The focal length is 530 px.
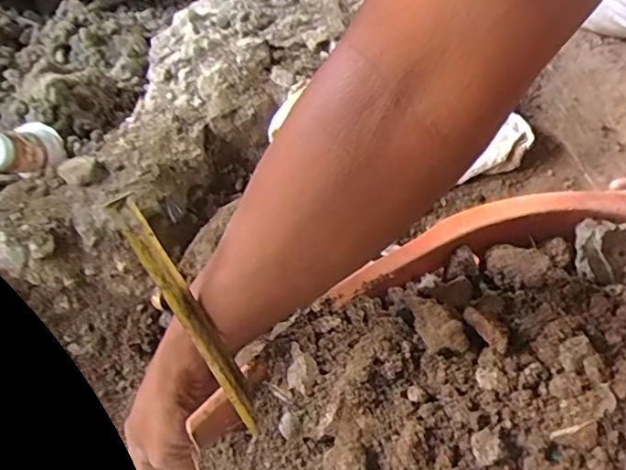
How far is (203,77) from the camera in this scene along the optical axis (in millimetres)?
616

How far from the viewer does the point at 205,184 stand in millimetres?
613

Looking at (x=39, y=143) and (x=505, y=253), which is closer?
(x=505, y=253)

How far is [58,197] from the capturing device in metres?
0.531

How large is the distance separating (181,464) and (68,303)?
23.0 cm

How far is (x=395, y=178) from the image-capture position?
26.1cm

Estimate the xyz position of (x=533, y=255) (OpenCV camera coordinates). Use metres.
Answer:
(0.166, 0.016, 0.389)

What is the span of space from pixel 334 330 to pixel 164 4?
0.687 m

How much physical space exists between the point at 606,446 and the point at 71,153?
615 millimetres

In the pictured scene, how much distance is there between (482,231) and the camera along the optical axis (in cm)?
40.8

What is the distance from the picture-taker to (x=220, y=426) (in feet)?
1.153

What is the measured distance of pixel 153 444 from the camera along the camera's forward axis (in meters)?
0.377

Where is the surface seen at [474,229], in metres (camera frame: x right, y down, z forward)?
(0.126, -0.005, 0.405)

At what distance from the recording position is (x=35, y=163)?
1.982 ft

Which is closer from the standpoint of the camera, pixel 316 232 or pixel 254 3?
pixel 316 232

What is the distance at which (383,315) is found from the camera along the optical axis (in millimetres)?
369

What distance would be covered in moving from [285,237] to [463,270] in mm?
173

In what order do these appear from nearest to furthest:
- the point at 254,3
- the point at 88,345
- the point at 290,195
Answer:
1. the point at 290,195
2. the point at 88,345
3. the point at 254,3

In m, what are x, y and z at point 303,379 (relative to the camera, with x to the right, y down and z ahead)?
(-0.006, 0.095, 0.348)

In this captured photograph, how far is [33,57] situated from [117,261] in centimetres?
40.7

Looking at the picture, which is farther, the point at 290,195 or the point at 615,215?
the point at 615,215

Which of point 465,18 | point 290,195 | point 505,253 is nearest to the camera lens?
point 465,18

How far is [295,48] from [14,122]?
0.358 m
